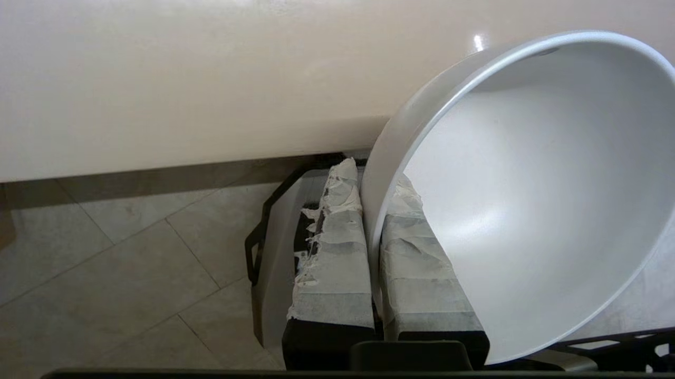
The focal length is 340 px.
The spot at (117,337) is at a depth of 1243 mm.
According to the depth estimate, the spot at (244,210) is 1187 mm from the camera.
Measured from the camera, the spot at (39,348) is 1195 mm away.
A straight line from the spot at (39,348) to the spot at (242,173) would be 949 mm long.
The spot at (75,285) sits 1144 mm from the camera.
